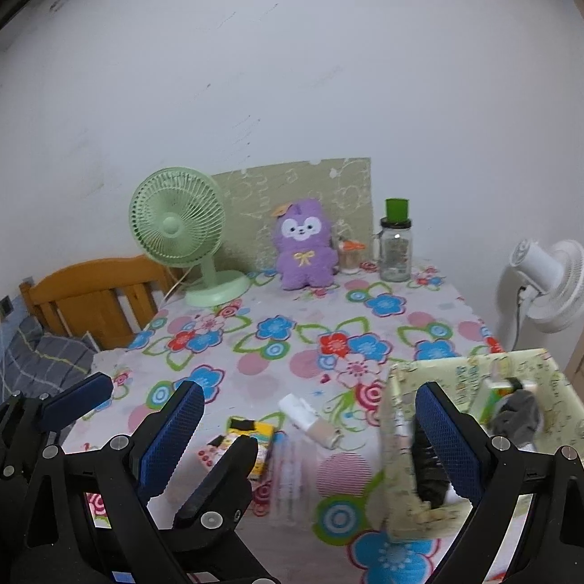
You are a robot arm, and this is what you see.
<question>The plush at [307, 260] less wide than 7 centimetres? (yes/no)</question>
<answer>no</answer>
